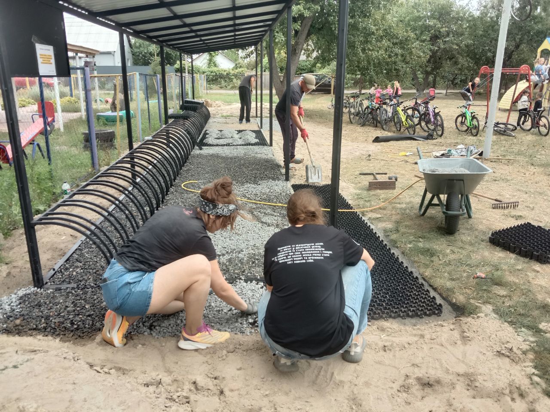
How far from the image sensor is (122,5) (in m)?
4.82

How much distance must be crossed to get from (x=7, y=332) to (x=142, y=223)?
7.05 ft

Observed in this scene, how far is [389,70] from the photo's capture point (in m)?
18.9

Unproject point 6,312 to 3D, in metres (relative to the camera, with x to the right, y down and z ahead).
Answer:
(-1.93, 0.76, 3.10)

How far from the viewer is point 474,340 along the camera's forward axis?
2.90m

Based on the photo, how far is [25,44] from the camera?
3402 millimetres

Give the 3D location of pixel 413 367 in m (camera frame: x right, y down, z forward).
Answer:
(0.84, 0.99, 2.63)

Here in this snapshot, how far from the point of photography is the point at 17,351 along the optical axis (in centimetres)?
257

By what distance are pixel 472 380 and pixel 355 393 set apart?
0.72 m

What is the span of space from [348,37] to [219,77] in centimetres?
2440

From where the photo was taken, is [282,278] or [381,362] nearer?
[282,278]

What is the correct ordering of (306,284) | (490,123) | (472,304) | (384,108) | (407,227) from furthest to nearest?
(384,108), (490,123), (407,227), (472,304), (306,284)

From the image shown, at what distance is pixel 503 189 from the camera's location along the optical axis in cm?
684

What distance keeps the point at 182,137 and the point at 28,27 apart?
4.69m

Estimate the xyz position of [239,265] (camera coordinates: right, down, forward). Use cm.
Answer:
(-33, 55, 393)

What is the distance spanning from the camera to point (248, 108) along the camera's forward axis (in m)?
14.7

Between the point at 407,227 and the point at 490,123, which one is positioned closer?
the point at 407,227

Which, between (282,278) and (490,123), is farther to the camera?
(490,123)

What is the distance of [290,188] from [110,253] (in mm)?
3633

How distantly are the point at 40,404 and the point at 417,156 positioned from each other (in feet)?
28.9

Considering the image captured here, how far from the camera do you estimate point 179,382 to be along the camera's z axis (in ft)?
7.93

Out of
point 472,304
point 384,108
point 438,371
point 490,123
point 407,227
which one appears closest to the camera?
point 438,371

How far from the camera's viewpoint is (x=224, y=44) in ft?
40.4
